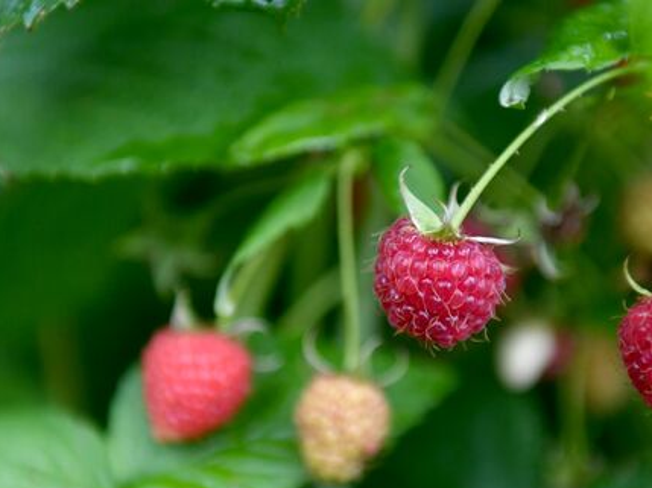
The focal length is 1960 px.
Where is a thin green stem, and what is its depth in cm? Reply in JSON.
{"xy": [348, 260], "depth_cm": 32.5}
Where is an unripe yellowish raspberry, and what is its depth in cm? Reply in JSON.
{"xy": [341, 426], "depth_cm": 31.4}
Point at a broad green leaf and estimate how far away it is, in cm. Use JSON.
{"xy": [335, 122], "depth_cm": 32.4}
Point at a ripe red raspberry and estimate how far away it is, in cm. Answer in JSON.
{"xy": [436, 285], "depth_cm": 27.2}
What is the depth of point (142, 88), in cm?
35.2
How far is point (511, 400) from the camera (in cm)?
40.9
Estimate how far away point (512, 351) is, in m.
0.388
